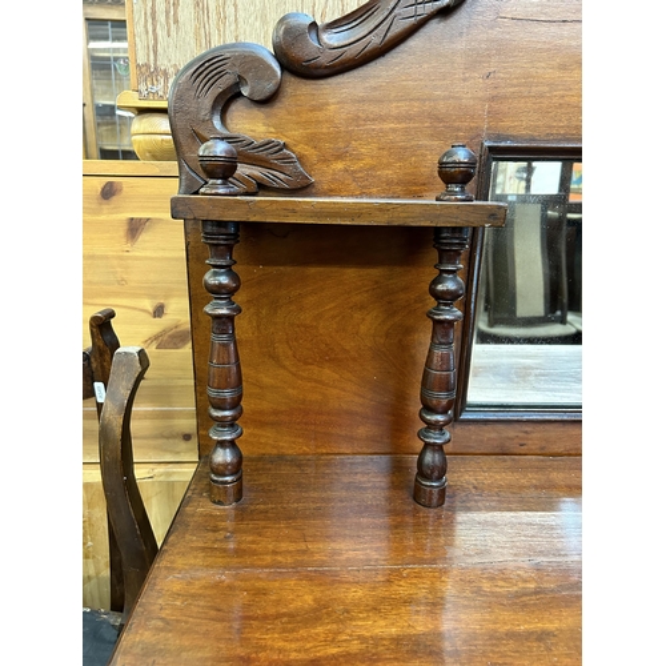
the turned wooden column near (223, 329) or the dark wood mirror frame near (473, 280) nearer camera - the turned wooden column
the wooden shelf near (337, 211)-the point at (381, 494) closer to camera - the wooden shelf near (337, 211)
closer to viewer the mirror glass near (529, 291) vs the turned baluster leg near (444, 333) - the turned baluster leg
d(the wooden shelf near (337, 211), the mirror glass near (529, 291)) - 29.5 centimeters
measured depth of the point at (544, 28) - 77.7 centimeters
